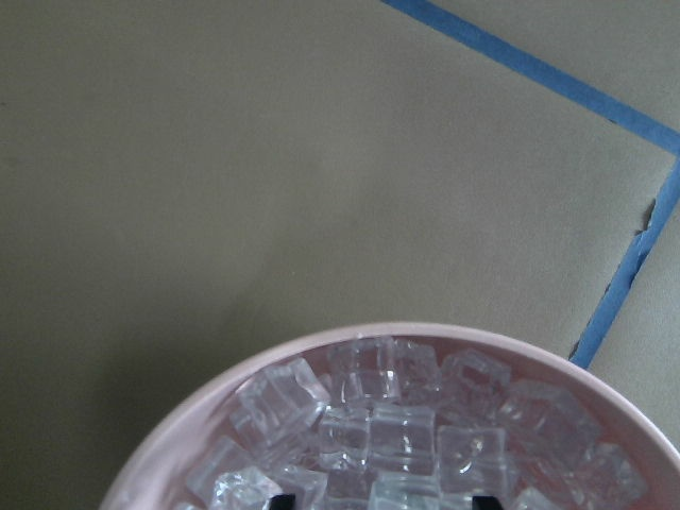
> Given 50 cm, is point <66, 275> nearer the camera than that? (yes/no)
Yes.
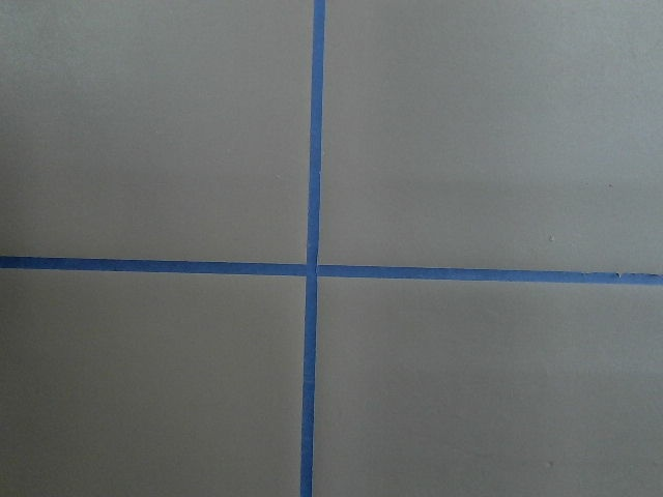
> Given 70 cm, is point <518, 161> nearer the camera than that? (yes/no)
Yes.
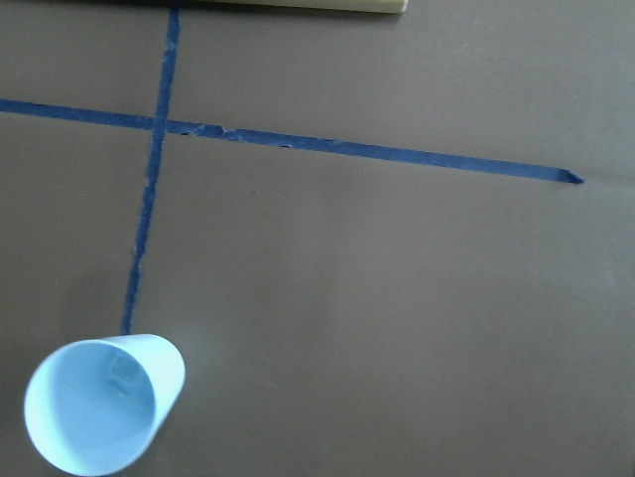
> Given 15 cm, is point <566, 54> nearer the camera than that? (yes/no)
No.
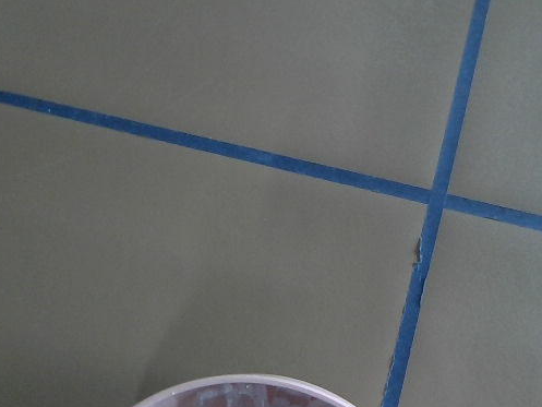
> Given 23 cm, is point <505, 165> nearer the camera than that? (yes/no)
No.
